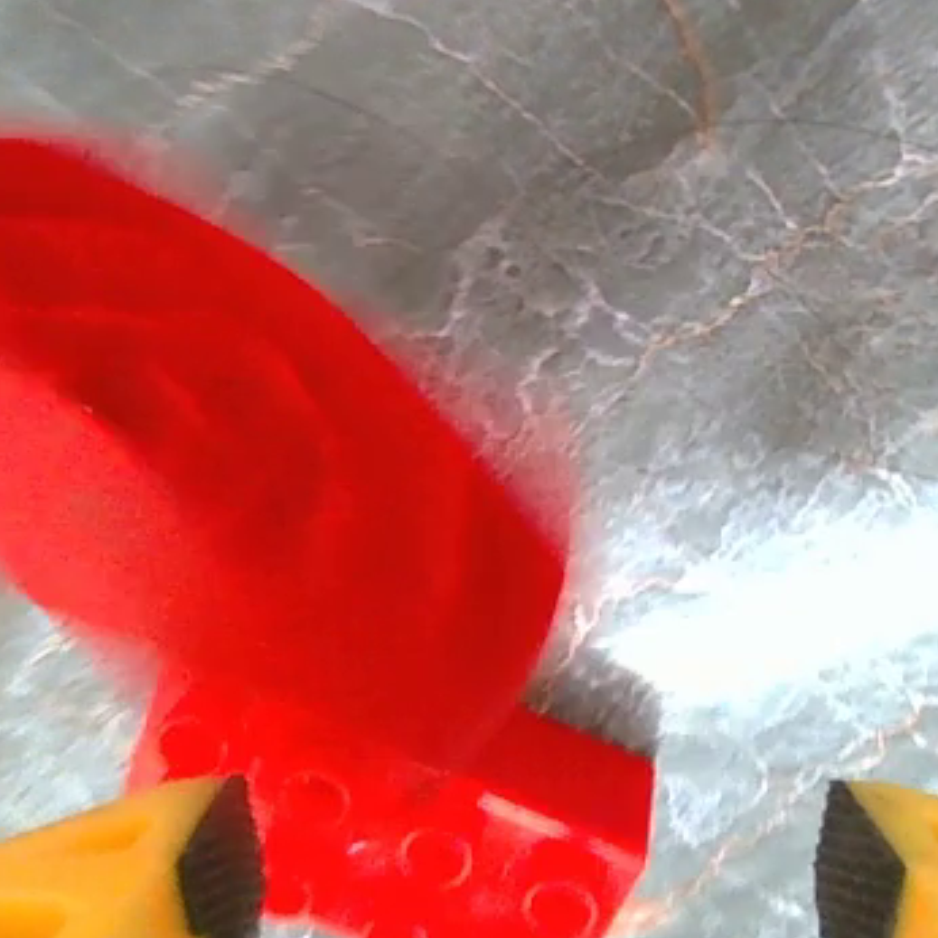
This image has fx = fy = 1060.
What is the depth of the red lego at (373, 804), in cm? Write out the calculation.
Real span ~ 6.2 cm
Opposite edges: (149, 715), (620, 904)
Apparent span = sqrt((620 - 149)**2 + (904 - 715)**2) = 508 px
Distance from the camera = focal length * real span / apparent span = 1060 * 6.2 / 508 = 12.9 cm
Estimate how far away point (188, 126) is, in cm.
12.3
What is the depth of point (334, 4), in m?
0.115
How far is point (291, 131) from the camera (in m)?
0.121
